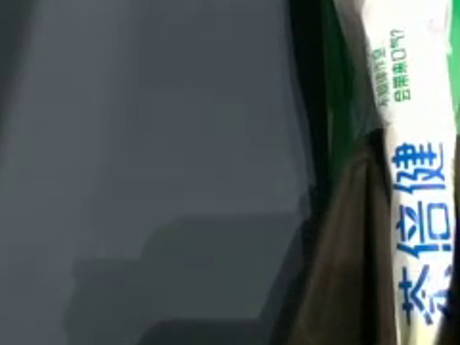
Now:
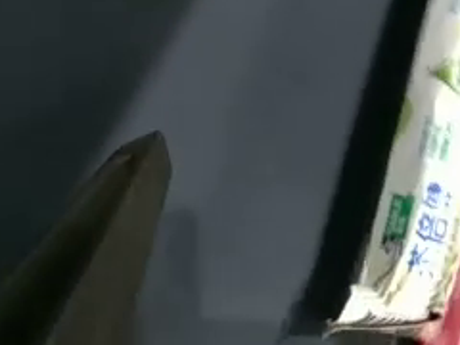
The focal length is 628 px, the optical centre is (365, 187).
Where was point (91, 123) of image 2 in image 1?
out of view
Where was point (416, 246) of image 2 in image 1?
[412, 261]
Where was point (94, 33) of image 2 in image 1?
out of view
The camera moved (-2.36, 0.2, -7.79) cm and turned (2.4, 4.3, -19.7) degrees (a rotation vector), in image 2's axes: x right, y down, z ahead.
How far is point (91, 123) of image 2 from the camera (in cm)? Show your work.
In image 1: out of view, so can't triangulate
Depth: about 25.8 cm
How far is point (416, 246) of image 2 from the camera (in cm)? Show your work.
In image 1: (412, 261)
Lens distortion: small
Without the rotation = (412, 261) rotated by (-2.4, -4.3, 19.7) degrees = (334, 291)
Shift in x = 334 - 416 = -82 px
Pixels from centre = 334 - 365 = -31 px
Depth = (focal length * move right - pixels from centre * move ahead) / shift = (628 * (-2.36) - (-31) * (-7.79)) / (-82) = (-1482.08 - 241.49) / (-82) = -1723.57 / (-82) = 21.0 cm
